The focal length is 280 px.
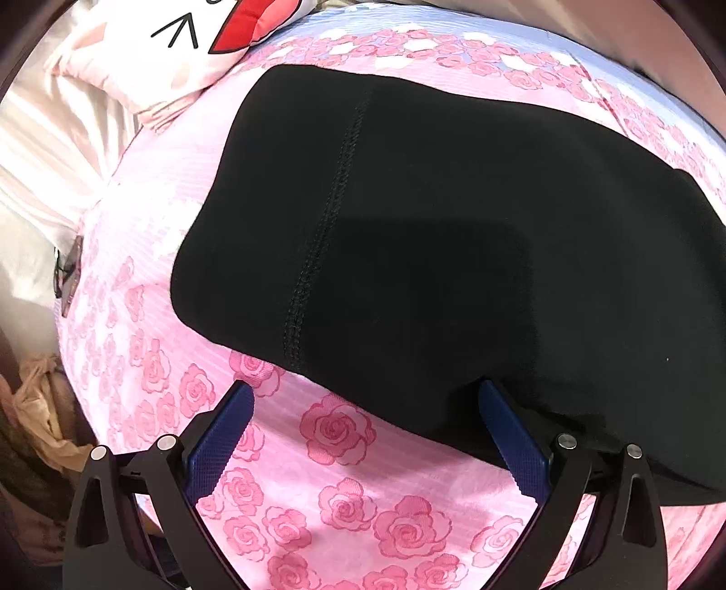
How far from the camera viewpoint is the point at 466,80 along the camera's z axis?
17.5 cm

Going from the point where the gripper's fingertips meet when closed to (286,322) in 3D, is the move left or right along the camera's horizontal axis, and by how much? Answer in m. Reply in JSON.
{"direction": "left", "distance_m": 0.038}

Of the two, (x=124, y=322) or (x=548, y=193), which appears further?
(x=124, y=322)

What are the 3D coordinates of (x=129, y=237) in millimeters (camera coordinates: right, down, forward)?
(-257, -72, 218)

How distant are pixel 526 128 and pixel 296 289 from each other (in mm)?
174

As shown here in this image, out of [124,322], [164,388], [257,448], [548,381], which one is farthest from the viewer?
[124,322]

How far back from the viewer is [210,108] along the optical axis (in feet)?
0.829

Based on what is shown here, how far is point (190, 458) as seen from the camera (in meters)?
0.061

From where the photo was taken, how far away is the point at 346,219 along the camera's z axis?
0.452 ft

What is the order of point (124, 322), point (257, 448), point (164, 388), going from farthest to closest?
point (124, 322)
point (164, 388)
point (257, 448)

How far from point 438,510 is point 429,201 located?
0.514ft

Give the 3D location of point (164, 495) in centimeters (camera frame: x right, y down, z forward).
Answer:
(-4.7, 4.5, 4.1)

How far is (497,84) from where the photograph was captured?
168 mm

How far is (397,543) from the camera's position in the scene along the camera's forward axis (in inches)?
4.16

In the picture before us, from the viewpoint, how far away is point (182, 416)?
0.149 metres

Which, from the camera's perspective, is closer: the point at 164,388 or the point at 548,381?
the point at 548,381

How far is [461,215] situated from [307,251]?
7.9 centimetres

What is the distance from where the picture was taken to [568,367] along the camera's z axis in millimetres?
105

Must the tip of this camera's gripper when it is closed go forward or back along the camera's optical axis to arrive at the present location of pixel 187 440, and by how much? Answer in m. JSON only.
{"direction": "back", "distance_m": 0.062}

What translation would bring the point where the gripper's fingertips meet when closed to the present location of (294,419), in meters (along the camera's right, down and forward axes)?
(-0.037, 0.026, 0.004)

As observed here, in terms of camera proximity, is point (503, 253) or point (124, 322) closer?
point (503, 253)

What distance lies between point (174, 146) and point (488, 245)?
36.6cm

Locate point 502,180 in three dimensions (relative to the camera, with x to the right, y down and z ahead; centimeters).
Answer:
(7.5, -6.7, 12.9)

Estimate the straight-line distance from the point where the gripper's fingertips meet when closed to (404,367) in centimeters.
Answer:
2.1

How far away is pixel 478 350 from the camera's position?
0.382ft

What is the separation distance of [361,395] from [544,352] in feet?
0.291

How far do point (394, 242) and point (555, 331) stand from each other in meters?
0.090
